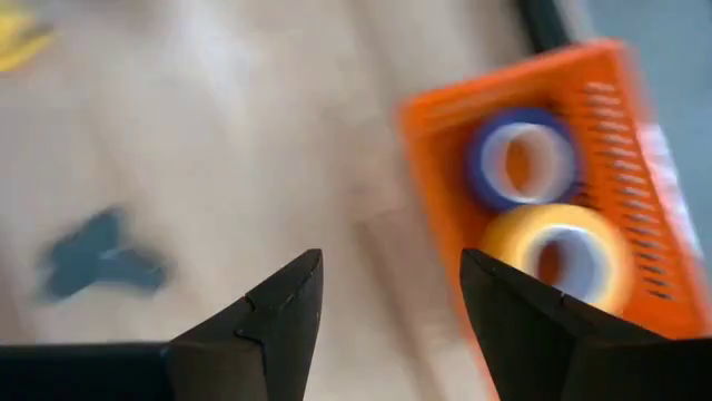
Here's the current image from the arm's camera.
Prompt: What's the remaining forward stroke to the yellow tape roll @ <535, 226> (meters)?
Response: Approximately 0.064 m.

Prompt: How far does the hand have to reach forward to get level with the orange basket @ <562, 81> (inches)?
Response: Approx. 4.5 in.

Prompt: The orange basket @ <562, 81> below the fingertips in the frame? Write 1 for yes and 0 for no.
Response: 0.

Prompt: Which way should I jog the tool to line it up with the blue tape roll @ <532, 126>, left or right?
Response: Hmm, right.

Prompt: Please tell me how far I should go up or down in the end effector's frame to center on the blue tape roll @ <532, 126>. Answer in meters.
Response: The gripper should go 0.025 m up.

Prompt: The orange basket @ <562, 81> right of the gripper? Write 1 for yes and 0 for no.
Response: 1

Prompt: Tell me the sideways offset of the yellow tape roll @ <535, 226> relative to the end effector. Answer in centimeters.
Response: That's 7.2 cm right.

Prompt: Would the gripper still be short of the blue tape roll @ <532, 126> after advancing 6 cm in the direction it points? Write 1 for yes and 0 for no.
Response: 1

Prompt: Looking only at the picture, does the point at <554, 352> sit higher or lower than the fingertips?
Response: The point at <554, 352> is lower in the picture.

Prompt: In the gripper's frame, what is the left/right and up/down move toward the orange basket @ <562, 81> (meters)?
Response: It's 0.099 m right and 0.048 m up in the gripper's frame.

